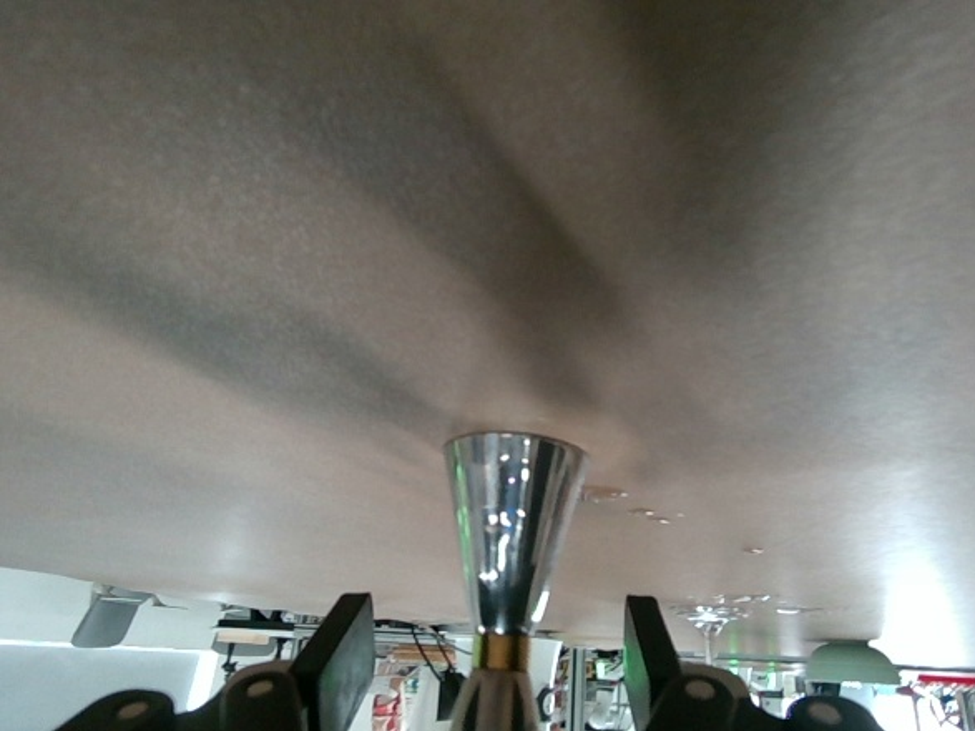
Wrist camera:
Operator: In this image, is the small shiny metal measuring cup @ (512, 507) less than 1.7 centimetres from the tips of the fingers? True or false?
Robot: False.
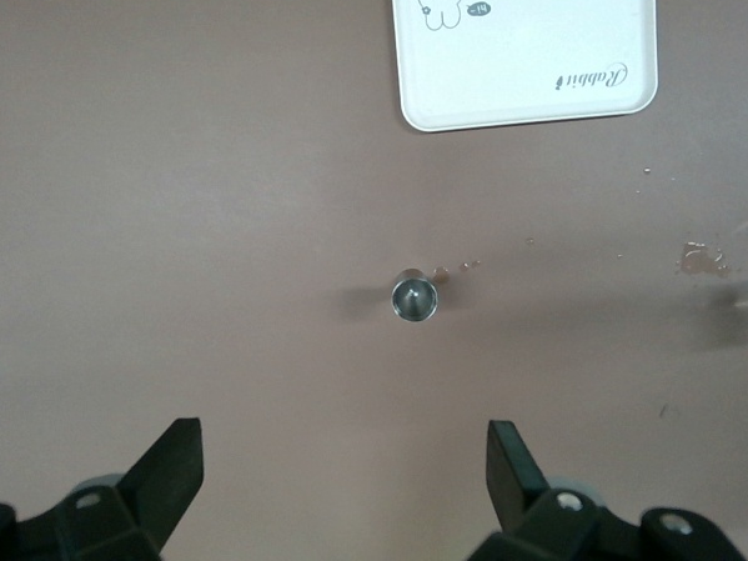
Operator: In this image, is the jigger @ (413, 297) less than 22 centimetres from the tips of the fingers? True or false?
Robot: False.
